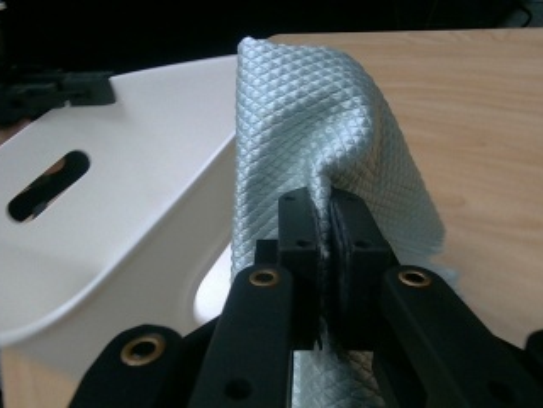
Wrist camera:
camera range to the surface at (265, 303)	0.064 m
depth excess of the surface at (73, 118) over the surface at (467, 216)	0.088 m
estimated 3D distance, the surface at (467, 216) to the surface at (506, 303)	0.068 m
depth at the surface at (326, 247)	0.091 m
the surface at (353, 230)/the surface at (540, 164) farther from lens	the surface at (540, 164)
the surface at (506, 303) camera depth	0.203 m
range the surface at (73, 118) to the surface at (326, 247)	0.329 m
